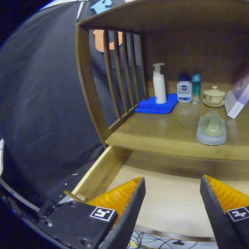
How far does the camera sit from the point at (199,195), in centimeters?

25.8 cm

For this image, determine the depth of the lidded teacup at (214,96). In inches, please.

15.1 in

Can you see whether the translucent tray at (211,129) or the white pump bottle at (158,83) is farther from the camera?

the white pump bottle

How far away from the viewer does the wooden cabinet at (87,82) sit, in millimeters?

309 mm

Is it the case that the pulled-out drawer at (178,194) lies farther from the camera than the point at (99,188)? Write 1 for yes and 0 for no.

0

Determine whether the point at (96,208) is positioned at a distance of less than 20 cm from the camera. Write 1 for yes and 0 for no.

1

